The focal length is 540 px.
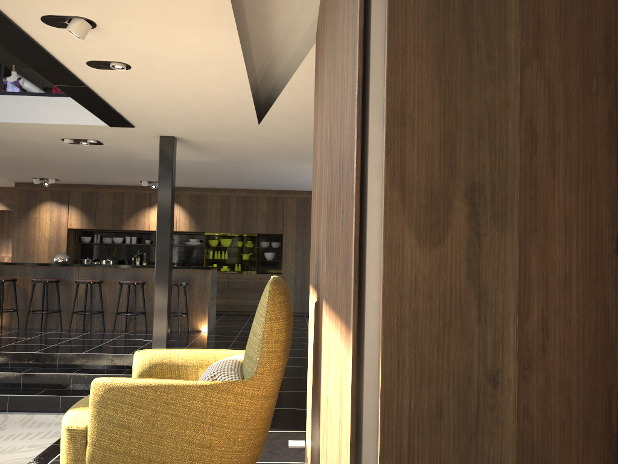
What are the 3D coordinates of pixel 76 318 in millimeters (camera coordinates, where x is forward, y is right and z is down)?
(8535, -3711, 1255)

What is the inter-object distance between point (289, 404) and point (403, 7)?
3.71 m

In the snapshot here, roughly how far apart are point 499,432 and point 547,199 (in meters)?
0.52

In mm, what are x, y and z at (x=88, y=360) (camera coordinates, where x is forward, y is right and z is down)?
(6409, -2642, 1448)

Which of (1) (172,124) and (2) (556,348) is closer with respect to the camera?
(2) (556,348)

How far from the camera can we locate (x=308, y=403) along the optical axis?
3.24 meters

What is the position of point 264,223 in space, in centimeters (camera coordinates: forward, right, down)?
(1158, -96, -35)

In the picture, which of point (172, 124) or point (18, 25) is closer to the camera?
point (18, 25)

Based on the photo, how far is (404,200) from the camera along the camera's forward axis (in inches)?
46.5

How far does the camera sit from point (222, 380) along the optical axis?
239 centimetres

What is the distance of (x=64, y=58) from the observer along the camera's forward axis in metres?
4.14

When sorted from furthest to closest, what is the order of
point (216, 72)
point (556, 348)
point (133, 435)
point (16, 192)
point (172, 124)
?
point (16, 192)
point (172, 124)
point (216, 72)
point (133, 435)
point (556, 348)

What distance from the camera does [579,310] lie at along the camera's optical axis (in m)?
1.19

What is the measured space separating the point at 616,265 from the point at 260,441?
1672 mm

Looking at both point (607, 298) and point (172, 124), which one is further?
point (172, 124)

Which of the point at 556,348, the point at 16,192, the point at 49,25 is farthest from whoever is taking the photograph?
the point at 16,192

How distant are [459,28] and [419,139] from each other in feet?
0.88

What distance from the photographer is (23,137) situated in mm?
6990

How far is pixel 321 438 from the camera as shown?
6.73 ft

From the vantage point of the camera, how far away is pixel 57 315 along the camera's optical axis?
8.52 m

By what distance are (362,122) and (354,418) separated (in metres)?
0.70

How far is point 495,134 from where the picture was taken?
3.92 ft

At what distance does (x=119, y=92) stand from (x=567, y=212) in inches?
182
